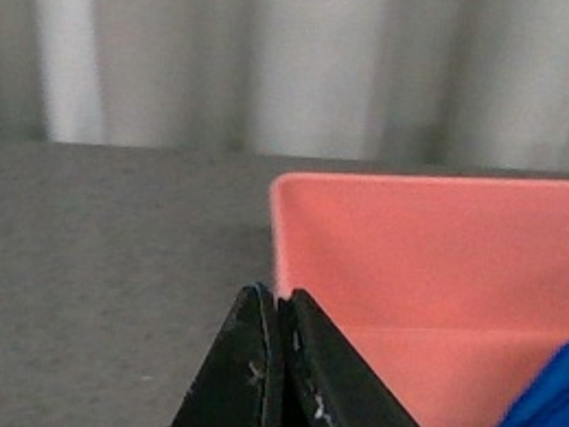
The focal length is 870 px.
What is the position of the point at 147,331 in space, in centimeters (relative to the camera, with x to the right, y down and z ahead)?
(-7.8, 6.6, 49.6)

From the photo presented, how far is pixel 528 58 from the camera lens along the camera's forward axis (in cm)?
61.0

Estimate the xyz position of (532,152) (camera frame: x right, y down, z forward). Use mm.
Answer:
(178, -46, 655)

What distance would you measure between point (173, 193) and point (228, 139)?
90mm

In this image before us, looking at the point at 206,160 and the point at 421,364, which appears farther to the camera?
the point at 206,160

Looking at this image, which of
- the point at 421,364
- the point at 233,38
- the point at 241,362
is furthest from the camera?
the point at 233,38

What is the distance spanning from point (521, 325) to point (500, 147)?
177mm

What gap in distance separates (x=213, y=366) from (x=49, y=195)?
0.53 m

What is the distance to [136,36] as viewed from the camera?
0.59 meters

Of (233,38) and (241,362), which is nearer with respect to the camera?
(241,362)

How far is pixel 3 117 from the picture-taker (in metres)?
0.66

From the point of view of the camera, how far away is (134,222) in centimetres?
57.1

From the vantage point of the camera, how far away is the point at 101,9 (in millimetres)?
566

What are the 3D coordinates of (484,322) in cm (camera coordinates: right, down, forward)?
(11.2, 6.1, 52.3)

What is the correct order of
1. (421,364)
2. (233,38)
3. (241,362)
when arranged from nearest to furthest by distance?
(241,362)
(421,364)
(233,38)

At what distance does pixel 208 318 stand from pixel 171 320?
0.070 feet

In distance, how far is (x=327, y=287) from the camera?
500mm

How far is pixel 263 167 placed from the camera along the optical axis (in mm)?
638

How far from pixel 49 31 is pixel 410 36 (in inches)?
9.98

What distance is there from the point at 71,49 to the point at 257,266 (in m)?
0.20

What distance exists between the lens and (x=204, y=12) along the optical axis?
0.60 metres

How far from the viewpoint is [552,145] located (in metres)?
0.65
